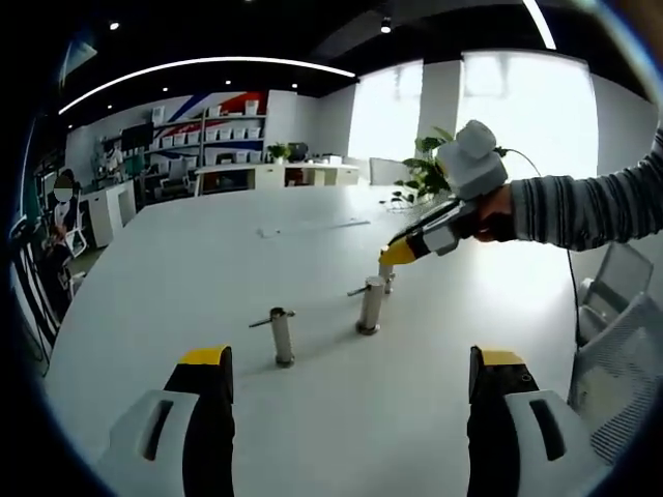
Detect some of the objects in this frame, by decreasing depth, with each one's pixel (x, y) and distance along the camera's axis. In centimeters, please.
- white storage bin: [255, 156]; 430.2 cm
- white storage bin: [240, 156]; 412.1 cm
- white storage bin: [253, 133]; 409.1 cm
- white storage bin: [238, 134]; 388.8 cm
- white storage bin: [251, 106]; 383.2 cm
- white storage bin: [224, 133]; 368.9 cm
- white storage bin: [193, 137]; 336.5 cm
- green potted plant: [280, 151]; 291.5 cm
- green potted plant: [428, 180]; 76.4 cm
- metal cylinder: [385, 271]; 28.9 cm
- metal cylinder: [367, 324]; 22.6 cm
- metal cylinder: [279, 317]; 15.6 cm

